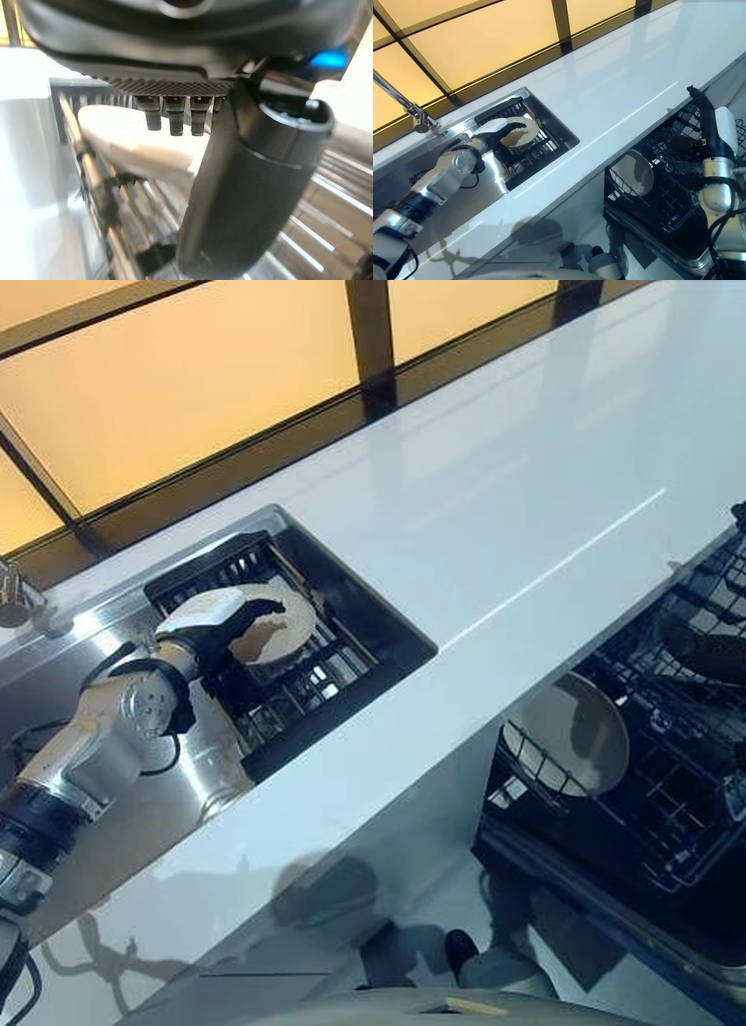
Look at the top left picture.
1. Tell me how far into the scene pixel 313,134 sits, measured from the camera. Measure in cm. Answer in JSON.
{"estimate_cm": 5.2}
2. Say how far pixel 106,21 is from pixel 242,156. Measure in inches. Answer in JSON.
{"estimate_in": 2.0}
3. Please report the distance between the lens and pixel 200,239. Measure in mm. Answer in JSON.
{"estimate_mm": 77}
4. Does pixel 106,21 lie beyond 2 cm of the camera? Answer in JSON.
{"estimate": true}
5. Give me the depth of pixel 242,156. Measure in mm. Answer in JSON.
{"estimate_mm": 56}
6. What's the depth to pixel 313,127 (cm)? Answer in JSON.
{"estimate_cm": 5.3}
